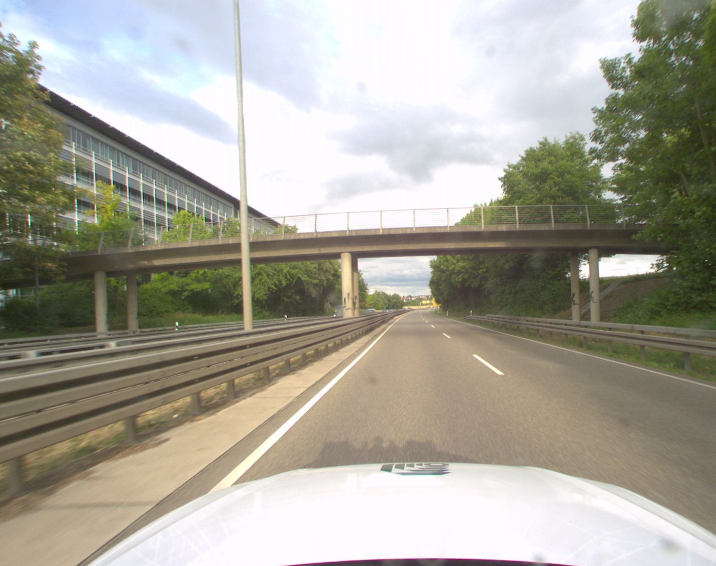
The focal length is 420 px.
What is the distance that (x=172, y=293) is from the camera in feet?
157

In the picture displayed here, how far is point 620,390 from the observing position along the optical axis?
6.75m

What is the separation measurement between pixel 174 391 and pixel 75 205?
22.7 meters

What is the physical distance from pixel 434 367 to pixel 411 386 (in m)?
2.46

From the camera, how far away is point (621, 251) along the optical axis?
23.7m

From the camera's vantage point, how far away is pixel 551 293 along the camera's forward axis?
3094 cm

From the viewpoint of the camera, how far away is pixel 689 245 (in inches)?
590

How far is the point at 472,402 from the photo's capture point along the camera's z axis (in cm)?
634

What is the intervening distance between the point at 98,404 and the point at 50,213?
18.7m

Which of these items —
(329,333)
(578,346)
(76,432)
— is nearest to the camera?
(76,432)

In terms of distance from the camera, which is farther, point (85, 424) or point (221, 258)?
point (221, 258)

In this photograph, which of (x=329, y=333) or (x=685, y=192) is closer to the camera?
(x=329, y=333)

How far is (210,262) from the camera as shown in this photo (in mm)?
28316

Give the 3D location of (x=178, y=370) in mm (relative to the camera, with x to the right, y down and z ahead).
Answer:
(-2255, 1122, 5651)

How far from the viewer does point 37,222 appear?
19.9 metres

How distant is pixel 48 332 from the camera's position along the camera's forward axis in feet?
86.9

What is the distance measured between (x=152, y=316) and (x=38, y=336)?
1760 cm

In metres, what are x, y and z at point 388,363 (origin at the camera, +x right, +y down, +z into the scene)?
(0.89, 2.18, 11.26)

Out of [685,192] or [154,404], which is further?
[685,192]

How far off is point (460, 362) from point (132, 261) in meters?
22.6

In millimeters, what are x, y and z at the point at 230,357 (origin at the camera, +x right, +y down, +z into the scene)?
(-2002, 1196, 6990)

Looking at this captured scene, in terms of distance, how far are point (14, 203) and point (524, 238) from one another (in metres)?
23.8

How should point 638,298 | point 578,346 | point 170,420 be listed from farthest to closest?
point 638,298 → point 578,346 → point 170,420
